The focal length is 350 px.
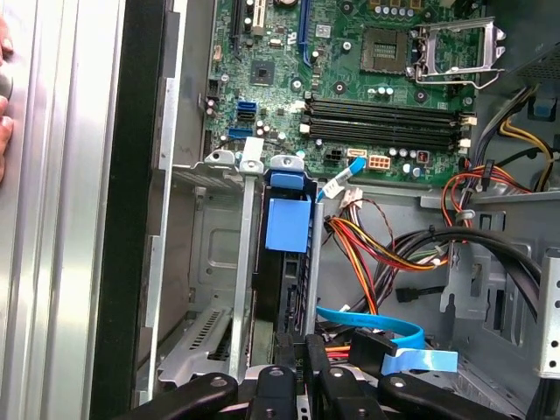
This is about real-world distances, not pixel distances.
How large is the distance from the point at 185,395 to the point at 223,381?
0.012m

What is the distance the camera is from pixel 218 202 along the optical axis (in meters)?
0.329

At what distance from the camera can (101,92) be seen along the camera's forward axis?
1.093ft

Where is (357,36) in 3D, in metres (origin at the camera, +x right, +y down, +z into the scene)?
(0.071, -0.163, 0.314)

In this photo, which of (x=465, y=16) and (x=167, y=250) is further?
(x=465, y=16)

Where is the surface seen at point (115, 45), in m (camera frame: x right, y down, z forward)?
(-0.160, -0.164, 0.334)

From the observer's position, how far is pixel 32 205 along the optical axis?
0.332m

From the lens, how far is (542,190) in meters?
0.291

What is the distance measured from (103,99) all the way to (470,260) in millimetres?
360

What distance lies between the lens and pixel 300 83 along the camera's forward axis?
0.313 metres

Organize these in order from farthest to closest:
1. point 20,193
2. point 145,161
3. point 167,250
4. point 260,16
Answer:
point 20,193 > point 260,16 > point 167,250 > point 145,161

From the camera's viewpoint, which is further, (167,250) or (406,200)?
(406,200)

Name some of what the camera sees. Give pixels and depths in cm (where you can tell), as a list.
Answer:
- disk [288,263]: 18.3 cm
- green motherboard [367,71]: 31.3 cm
- light blue ribbon cable [385,326]

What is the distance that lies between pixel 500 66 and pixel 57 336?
474 millimetres

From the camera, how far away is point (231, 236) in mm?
329

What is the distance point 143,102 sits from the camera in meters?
0.159

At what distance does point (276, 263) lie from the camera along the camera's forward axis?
17.9 cm

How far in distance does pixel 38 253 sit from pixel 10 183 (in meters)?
0.073
